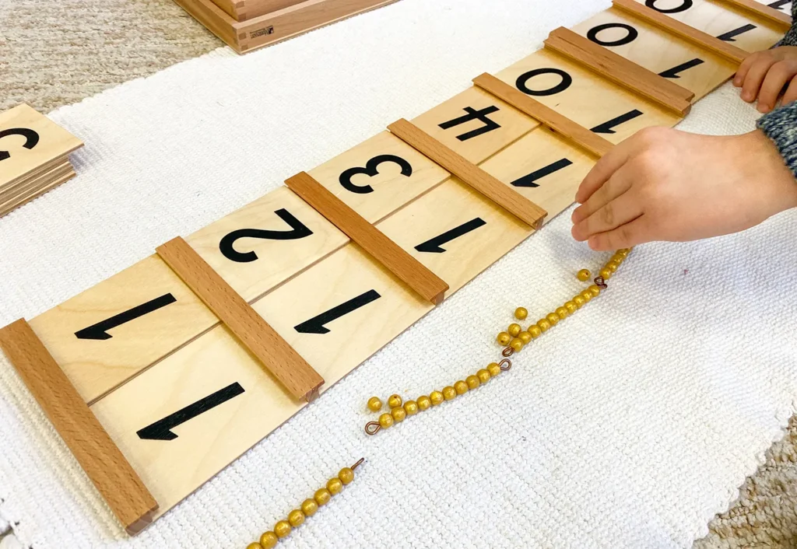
1. How far off is the long bead chain segment at pixel column 432, row 397 from whoever took this picture in mm? Roughly is fine.
430 millimeters
2. How far is the wooden stand strip at pixel column 243, row 321 from me, looking through this camera in mm? Roughly is fine.
439 millimeters
3. How far away from the viewer does pixel column 733, row 421 sit in mm? Roughly is fine.
433 millimeters
4. Please report the distance between the lens and pixel column 373, row 417. (in mm) Roughly is fine.
428 millimeters
